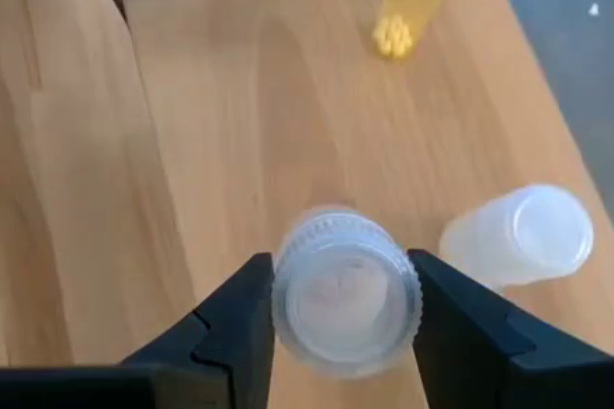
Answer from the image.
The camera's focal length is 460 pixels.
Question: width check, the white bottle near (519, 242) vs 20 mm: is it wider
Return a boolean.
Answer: true

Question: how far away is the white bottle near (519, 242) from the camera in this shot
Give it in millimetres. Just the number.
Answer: 152

